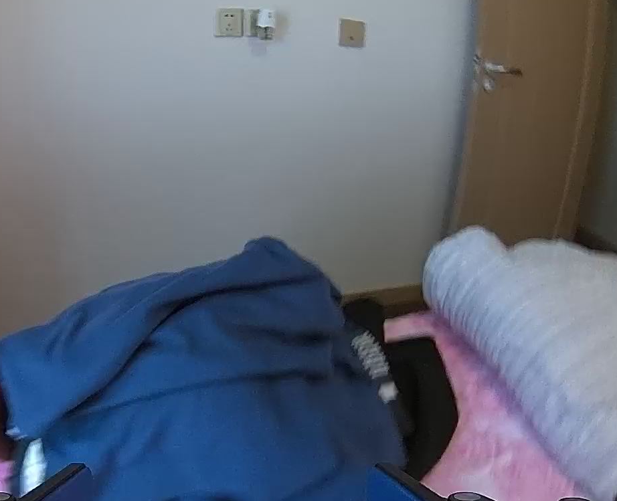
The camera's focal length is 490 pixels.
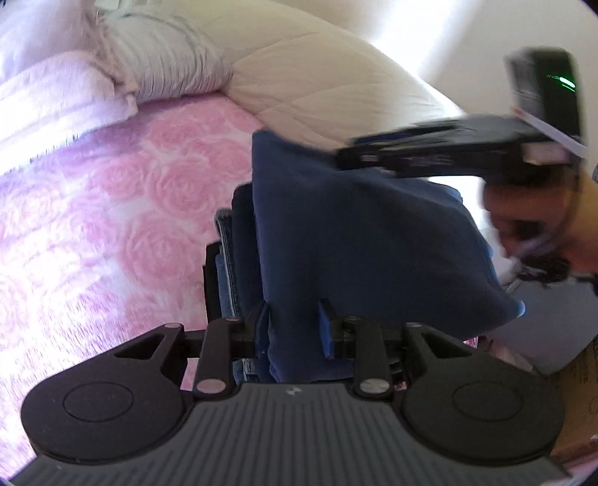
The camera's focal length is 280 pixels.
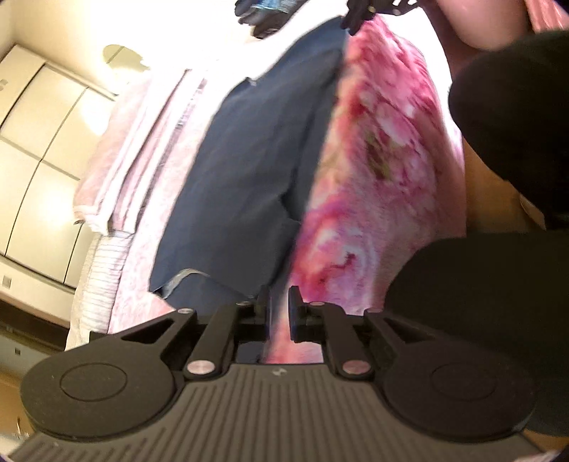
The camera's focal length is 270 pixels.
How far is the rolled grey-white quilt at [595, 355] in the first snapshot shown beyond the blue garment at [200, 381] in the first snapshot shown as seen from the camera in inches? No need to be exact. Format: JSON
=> {"result_in": 10}
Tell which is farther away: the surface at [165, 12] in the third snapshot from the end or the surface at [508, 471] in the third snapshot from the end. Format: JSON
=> {"result": "surface at [165, 12] in the third snapshot from the end"}
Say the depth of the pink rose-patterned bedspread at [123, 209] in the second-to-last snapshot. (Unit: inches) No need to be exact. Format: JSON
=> {"result_in": 17}
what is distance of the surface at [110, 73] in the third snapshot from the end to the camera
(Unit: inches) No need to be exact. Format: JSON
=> {"result_in": 45}
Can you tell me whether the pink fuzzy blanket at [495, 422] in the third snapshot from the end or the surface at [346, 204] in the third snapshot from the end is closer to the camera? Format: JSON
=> {"result": "pink fuzzy blanket at [495, 422] in the third snapshot from the end"}
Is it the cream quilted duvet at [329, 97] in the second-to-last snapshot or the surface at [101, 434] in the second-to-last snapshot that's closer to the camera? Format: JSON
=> {"result": "surface at [101, 434] in the second-to-last snapshot"}
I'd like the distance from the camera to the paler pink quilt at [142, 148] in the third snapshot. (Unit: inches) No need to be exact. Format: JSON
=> {"result_in": 33}
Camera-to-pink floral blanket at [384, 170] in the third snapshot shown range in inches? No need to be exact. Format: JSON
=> {"result_in": 9}
